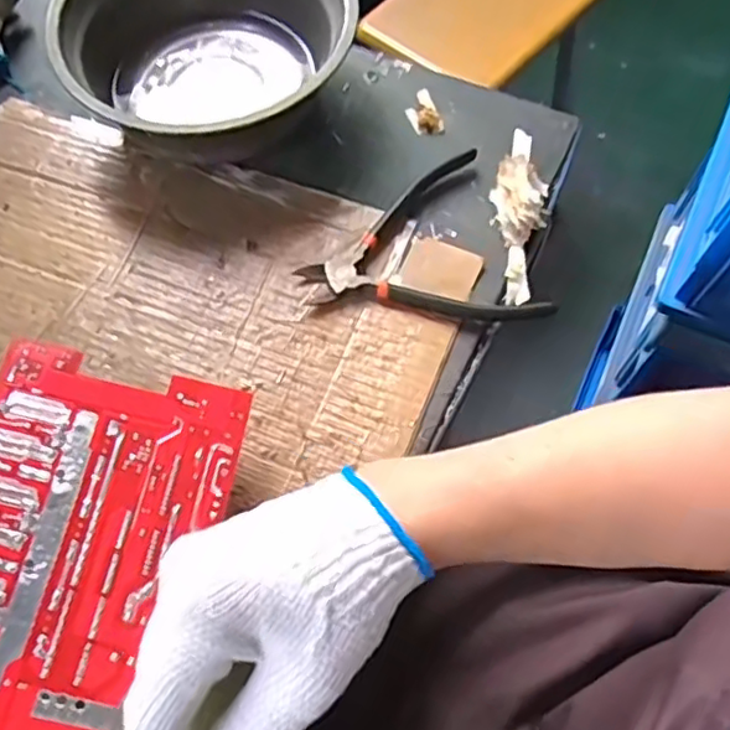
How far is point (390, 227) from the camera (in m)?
0.432
